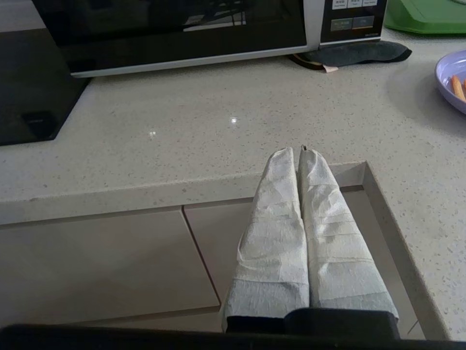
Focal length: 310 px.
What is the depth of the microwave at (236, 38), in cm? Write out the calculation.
True size ≈ 47.7 cm
Edges: (53, 38), (378, 38)
Size in the image = 378 - 53 = 325 px
Distance from the camera = focal length × true size / size in the image = 310 × 47.7 / 325 = 45.5 cm
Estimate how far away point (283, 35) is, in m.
0.46
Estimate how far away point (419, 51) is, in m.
0.52
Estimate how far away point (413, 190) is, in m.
0.31
